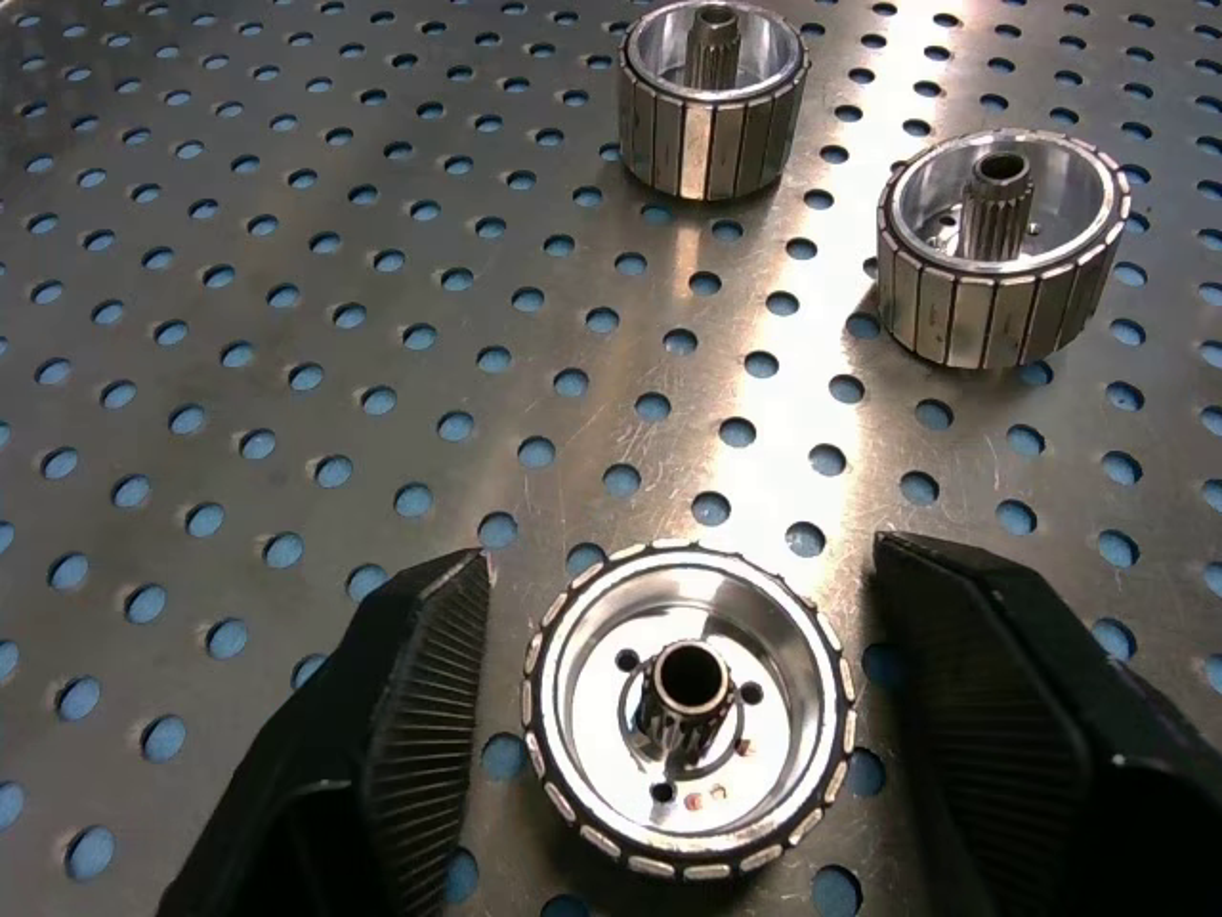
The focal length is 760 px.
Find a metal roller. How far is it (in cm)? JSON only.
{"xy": [1003, 220], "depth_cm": 12.1}
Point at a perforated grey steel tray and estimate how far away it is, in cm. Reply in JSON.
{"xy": [350, 310], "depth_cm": 14.7}
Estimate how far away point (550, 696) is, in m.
0.087
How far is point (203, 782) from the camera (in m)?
0.100
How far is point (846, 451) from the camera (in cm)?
12.5
